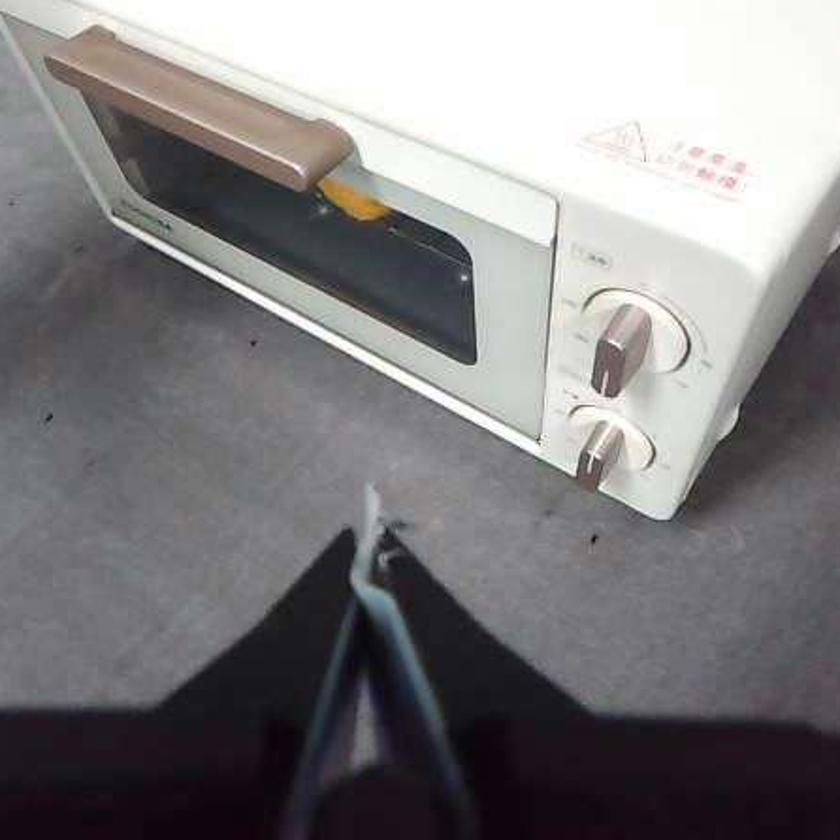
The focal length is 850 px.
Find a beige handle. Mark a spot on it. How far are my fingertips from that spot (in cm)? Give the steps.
Where the fingertips would meet: pixel (368, 549), depth ≈ 13.4 cm
Beige handle: pixel (292, 151), depth ≈ 28.6 cm
Ahead = object depth - fingertip depth = 28.6 - 13.4 = 15.2 cm
Right of the fingertips ≈ -2.6 cm
Down from the fingertips ≈ -10.5 cm
Straight-line distance = sqrt(ahead^2 + right^2 + down^2) = sqrt(15.2^2 + (-2.6)^2 + (-10.5)^2) = 18.7 cm
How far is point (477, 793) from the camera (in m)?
0.066
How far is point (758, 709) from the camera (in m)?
0.355
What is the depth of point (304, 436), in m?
0.449
